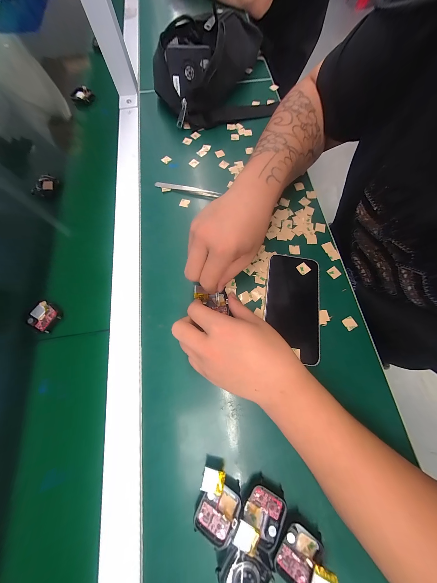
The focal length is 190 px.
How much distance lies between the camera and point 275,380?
16.7cm

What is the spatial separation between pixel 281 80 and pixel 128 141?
83.5 cm

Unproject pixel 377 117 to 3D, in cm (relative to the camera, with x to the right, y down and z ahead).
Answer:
(17.3, -19.0, 20.2)

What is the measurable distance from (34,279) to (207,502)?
115.2cm

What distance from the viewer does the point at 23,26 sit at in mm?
679

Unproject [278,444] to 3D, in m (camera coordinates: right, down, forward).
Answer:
(0.066, 0.168, 0.203)

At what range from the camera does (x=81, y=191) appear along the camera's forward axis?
26.96 inches

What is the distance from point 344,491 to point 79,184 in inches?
37.75

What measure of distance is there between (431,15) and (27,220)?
1.104 meters

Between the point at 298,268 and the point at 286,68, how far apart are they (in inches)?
39.30

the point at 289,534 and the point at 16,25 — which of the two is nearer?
the point at 289,534

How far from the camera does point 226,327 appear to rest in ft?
0.582

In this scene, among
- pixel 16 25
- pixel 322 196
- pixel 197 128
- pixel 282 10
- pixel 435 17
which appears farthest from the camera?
pixel 322 196

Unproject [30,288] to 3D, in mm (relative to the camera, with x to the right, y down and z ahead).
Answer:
(-905, -15, 890)

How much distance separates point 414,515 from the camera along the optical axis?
0.434 ft

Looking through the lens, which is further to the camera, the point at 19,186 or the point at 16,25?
the point at 16,25

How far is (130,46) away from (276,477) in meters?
1.071

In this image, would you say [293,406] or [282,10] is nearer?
[293,406]

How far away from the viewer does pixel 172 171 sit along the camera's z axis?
1.117 feet

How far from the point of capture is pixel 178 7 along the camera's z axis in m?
0.591

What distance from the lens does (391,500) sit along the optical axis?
0.452 ft

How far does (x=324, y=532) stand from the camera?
18.2cm

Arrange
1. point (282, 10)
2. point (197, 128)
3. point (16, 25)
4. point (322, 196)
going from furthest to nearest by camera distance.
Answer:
point (322, 196)
point (16, 25)
point (282, 10)
point (197, 128)
